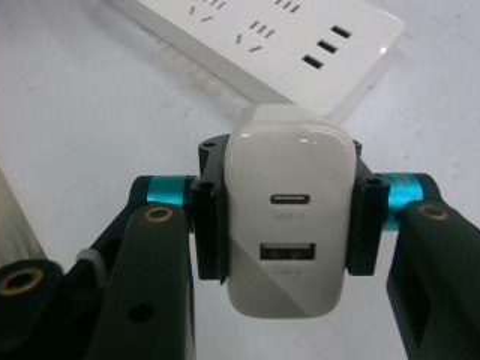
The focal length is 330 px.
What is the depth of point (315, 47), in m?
0.194
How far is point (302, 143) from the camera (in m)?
0.086
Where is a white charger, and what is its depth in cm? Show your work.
Location: (290, 218)
Endpoints: (228, 211), (350, 211)
Apparent span = 350 - 228 = 122 px
True span ≈ 3.4 cm
Depth = focal length × true span / apparent span = 330 × 3.4 / 122 = 9.2 cm
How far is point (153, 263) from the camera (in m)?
0.061
